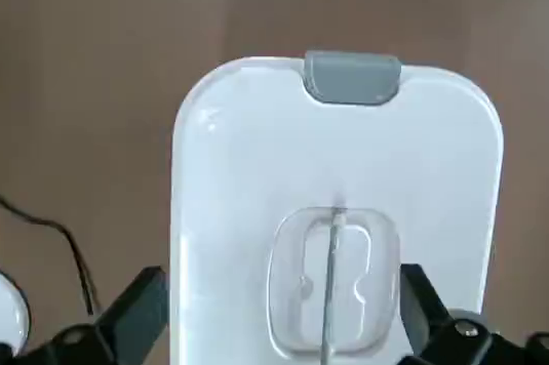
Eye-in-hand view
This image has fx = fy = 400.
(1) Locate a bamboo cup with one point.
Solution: Not visible
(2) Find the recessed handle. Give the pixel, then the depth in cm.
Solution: (x=337, y=279), 29.4 cm
